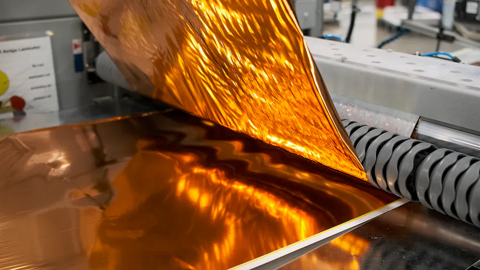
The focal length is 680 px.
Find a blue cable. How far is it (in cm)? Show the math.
Location: (442, 54)
Opposite edges: (421, 54), (461, 60)
Apparent size = sqrt((461 - 421)**2 + (60 - 54)**2) = 40 px
Physical size ~ 10.3 cm
Distance from the camera = focal length * physical size / apparent size = 680 * 10.3 / 40 = 175.1 cm
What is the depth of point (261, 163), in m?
1.670
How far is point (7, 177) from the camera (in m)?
1.623
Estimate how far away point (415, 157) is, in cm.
141.5
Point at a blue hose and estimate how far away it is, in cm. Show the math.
Location: (391, 38)
Opposite edges: (377, 47), (404, 30)
Apparent size = sqrt((404 - 377)**2 + (47 - 30)**2) = 32 px
Physical size ~ 12.8 cm
Distance from the camera = focal length * physical size / apparent size = 680 * 12.8 / 32 = 272.0 cm
